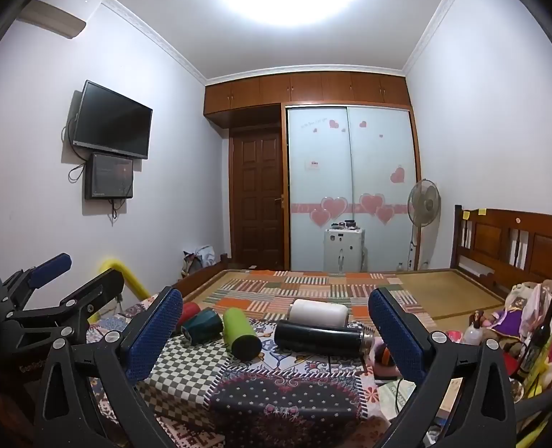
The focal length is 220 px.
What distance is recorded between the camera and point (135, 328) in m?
0.072

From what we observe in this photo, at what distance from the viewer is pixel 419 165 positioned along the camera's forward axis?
207.6 cm

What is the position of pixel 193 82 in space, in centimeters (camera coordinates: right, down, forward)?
(-99.4, -172.6, 217.8)

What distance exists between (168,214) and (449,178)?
2.602m

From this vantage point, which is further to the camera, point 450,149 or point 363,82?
point 363,82

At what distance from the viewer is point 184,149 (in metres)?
2.171

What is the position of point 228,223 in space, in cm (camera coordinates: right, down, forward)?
(-70.7, -1.5, 325.6)

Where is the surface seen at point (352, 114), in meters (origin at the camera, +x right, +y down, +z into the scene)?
(0.871, -1.242, 2.204)

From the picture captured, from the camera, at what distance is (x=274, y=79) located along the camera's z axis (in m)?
2.302

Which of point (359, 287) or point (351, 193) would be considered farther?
point (351, 193)

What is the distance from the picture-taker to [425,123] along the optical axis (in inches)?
69.47

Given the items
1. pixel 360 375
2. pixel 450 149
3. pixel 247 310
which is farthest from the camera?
pixel 450 149

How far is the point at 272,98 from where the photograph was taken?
2.333 meters

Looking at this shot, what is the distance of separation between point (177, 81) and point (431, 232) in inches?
120.96

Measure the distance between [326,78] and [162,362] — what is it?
2.853 metres

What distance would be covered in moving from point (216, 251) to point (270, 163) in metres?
1.436

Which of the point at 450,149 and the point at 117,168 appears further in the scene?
the point at 450,149

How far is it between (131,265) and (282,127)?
81.20 inches

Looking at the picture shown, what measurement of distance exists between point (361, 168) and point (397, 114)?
857 millimetres

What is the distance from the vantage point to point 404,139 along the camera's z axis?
82.81 inches

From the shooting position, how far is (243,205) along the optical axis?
3.190 m

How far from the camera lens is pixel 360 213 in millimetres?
2294

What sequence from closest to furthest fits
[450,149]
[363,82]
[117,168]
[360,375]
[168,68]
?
1. [360,375]
2. [117,168]
3. [450,149]
4. [168,68]
5. [363,82]
